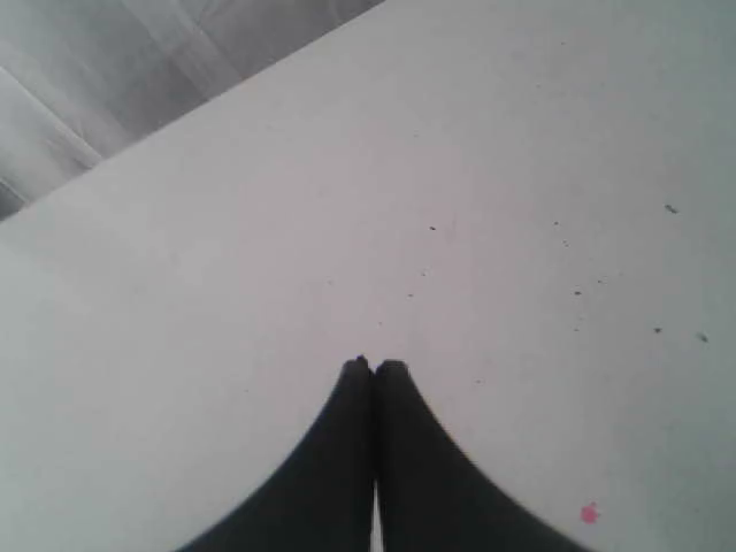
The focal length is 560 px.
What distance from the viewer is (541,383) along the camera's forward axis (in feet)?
0.798

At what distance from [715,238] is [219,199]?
39.8 cm

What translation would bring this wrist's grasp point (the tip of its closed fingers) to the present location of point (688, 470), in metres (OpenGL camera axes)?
(0.109, -0.044, -0.076)

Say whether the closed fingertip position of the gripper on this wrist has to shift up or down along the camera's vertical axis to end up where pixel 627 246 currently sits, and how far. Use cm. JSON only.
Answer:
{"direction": "up", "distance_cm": 3.4}

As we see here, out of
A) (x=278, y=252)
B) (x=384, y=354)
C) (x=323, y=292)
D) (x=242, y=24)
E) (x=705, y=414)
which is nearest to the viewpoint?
(x=705, y=414)

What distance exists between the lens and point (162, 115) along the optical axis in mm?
784

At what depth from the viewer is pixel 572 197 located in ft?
1.014

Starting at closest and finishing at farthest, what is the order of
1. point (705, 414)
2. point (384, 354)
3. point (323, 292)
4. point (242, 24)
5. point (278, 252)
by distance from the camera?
1. point (705, 414)
2. point (384, 354)
3. point (323, 292)
4. point (278, 252)
5. point (242, 24)

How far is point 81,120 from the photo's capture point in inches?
30.44

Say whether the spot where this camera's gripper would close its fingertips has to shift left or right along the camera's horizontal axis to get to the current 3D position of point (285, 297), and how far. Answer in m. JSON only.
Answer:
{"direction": "left", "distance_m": 0.054}

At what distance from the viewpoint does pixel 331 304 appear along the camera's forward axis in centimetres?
34.3

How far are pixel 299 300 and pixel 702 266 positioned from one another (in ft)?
0.723

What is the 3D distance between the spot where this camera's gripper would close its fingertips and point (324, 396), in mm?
184

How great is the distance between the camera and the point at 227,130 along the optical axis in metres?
0.643

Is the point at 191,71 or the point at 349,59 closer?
the point at 349,59

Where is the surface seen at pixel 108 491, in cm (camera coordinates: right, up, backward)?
(-14.6, -13.7, -32.5)

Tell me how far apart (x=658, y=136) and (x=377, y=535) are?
288 millimetres

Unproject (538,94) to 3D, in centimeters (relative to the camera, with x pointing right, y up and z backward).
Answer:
(11.9, 10.8, -39.4)

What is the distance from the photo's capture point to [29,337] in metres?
0.511

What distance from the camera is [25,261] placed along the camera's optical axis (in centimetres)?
65.0

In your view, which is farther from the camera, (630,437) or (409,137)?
(409,137)

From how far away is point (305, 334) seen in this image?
1.101ft

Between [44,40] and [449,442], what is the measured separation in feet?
2.595

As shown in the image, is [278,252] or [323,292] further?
[278,252]

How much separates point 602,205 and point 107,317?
0.382 m

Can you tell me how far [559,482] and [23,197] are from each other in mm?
862

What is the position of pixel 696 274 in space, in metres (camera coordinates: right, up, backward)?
(0.141, -0.010, -0.244)
